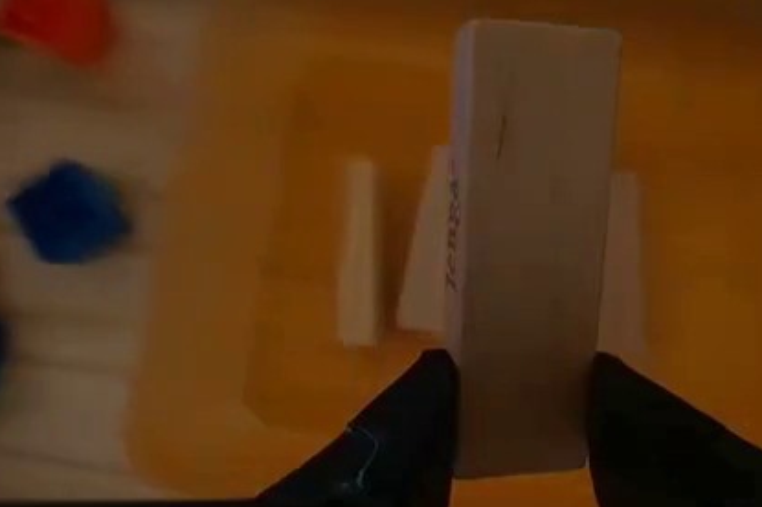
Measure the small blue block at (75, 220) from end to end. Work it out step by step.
Physical size ≈ 3.7 cm
Edge pixels: (45, 175), (97, 253)
Size in pixels = √((97 - 45)² + (253 - 175)²) = 94 px
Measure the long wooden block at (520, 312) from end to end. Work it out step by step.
Physical size ≈ 7.2 cm
Edge pixels: (511, 472), (539, 25)
Size in pixels = √((539 - 511)² + (472 - 25)²) = 448 px
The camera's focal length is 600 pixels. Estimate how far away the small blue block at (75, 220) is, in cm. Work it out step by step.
Distance from the camera = focal length × physical size / size in pixels = 600 × 3.7 / 94 = 23.6 cm
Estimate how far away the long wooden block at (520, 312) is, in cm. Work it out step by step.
Distance from the camera = focal length × physical size / size in pixels = 600 × 7.2 / 448 = 9.6 cm
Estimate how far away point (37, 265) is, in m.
0.27
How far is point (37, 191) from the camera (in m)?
0.24
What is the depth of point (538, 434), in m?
0.10
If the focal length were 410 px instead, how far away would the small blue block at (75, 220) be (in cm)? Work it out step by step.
Distance from the camera = focal length × physical size / size in pixels = 410 × 3.7 / 94 = 16.1 cm
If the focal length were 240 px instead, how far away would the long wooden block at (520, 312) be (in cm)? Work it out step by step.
Distance from the camera = focal length × physical size / size in pixels = 240 × 7.2 / 448 = 3.9 cm
